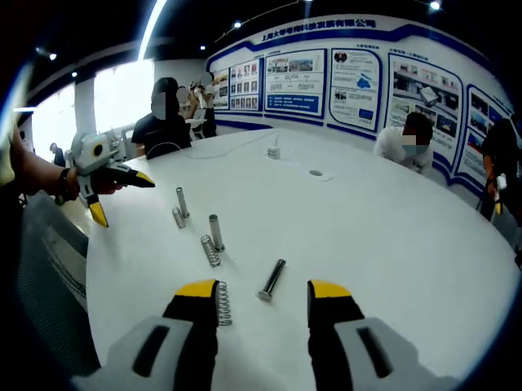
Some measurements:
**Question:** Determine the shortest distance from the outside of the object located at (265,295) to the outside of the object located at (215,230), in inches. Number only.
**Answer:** 3.1

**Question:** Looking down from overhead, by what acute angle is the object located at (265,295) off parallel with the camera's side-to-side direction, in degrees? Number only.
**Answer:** 63

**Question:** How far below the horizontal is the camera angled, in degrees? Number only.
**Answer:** 31

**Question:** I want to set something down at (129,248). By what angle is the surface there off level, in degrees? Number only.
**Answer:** 0

